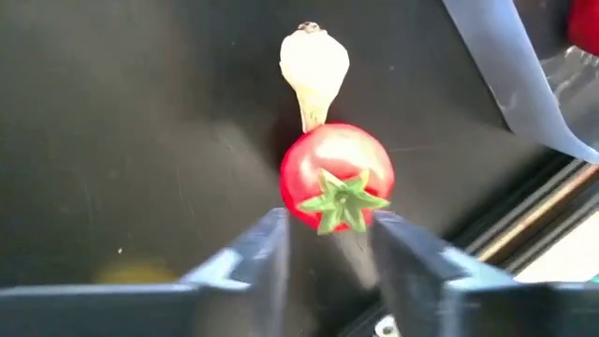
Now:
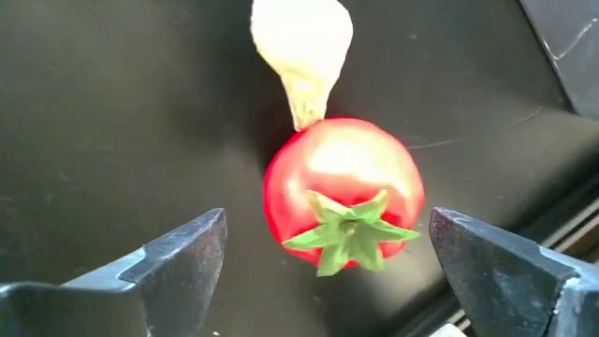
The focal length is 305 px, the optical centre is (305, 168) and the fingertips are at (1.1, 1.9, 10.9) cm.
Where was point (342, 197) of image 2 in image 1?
[339, 174]
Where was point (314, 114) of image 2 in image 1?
[317, 120]
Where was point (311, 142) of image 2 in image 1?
[317, 138]
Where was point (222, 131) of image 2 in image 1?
[244, 133]
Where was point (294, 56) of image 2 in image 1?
[307, 79]
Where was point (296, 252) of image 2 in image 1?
[305, 214]
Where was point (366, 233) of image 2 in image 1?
[353, 202]
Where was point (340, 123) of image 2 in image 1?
[337, 126]
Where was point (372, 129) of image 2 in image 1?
[359, 132]
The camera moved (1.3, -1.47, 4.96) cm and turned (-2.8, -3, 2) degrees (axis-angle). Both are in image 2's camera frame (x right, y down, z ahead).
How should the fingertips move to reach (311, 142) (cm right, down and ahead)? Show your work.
Same point in image 1: (317, 138)
Lens distortion: small
Corrected for the turn = (317, 138) rotated by (2.8, 3, -2) degrees = (332, 122)
Disparity in x = 332 - 311 = 21 px
Pixels from centre = 332 - 305 = 27 px
Depth = (focal length * move right - pixels from centre * move ahead) / disparity = (305 * 1.3 - 27 * 4.96) / 21 = (396.5 - 133.92) / 21 = 262.58 / 21 = 12.5 cm
Right of the camera = (x - centre x) * depth / focal length = (311 - 305) * 12.5 / 305 = 0.2 cm
Down from the camera = (y - centre y) * depth / focal length = (142 - 168) * 12.5 / 305 = -1.1 cm
Offset = (right, down, depth) - fingertips = (0.2, -1.1, 12.5) - (1.1, 1.9, 10.9) = (-0.9, -3.0, 1.6) cm
Between the fingers? no
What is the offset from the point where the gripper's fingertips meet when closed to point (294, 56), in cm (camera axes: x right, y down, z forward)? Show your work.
Same point in image 1: (307, 79)
Lens distortion: small
Corrected for the turn = (307, 79) rotated by (2.8, 3, -2) degrees = (320, 62)
Disparity in x = 320 - 294 = 26 px
Pixels from centre = 320 - 305 = 15 px
Depth = (focal length * move right - pixels from centre * move ahead) / disparity = (305 * 1.3 - 15 * 4.96) / 26 = (396.5 - 74.4) / 26 = 322.1 / 26 = 12.4 cm
Right of the camera = (x - centre x) * depth / focal length = (294 - 305) * 12.4 / 305 = -0.4 cm
Down from the camera = (y - centre y) * depth / focal length = (56 - 168) * 12.4 / 305 = -4.6 cm
Offset = (right, down, depth) - fingertips = (-0.4, -4.6, 12.4) - (1.1, 1.9, 10.9) = (-1.5, -6.5, 1.5) cm
Between the fingers? no
